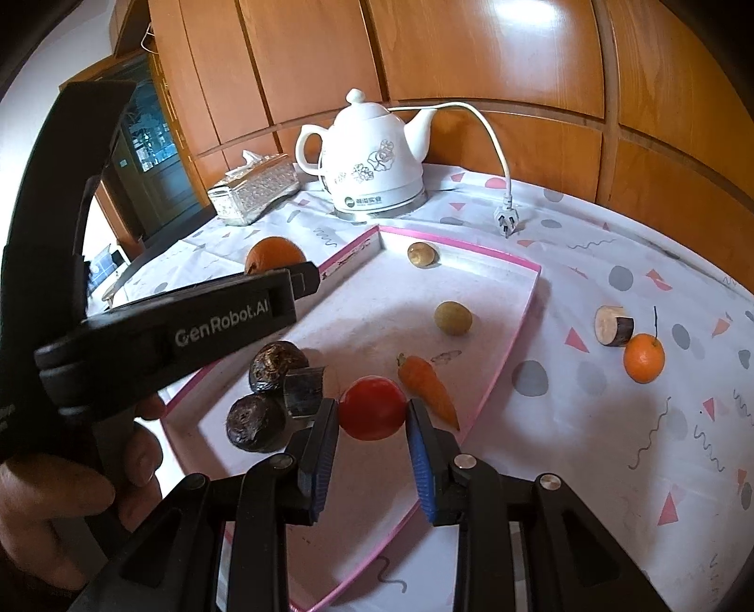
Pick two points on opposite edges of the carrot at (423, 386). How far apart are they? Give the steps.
Real size ≈ 5.2 cm
Edges: (405, 355), (446, 424)
Size in pixels = sqrt((446 - 405)^2 + (424 - 355)^2) = 80 px
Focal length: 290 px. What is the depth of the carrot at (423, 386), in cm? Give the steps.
Distance from the camera = focal length * real size / size in pixels = 290 * 5.2 / 80 = 18.9 cm
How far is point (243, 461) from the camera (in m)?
0.17
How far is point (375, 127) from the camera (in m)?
0.32
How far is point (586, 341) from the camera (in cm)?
19.5
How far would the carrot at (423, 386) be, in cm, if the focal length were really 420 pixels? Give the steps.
Distance from the camera = focal length * real size / size in pixels = 420 * 5.2 / 80 = 27.3 cm
